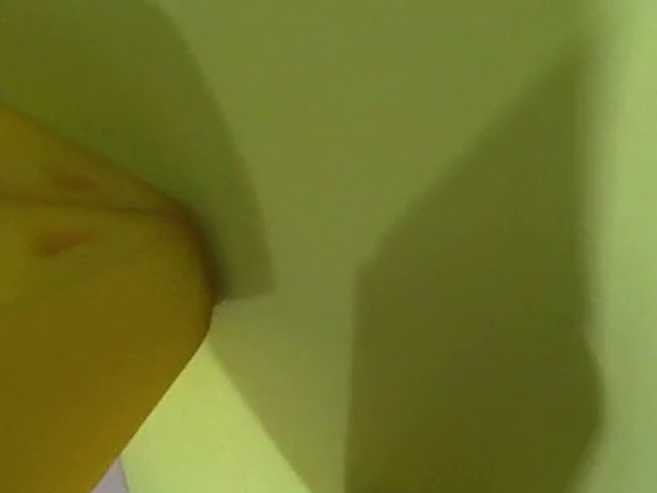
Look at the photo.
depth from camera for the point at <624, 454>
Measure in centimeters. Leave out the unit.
6
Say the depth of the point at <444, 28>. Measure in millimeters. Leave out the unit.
57
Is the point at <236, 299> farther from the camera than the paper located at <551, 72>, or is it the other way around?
point at <236, 299>
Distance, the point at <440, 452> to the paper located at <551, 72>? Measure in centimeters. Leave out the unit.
4
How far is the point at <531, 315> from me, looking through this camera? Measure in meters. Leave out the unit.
0.06
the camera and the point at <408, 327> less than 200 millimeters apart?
yep
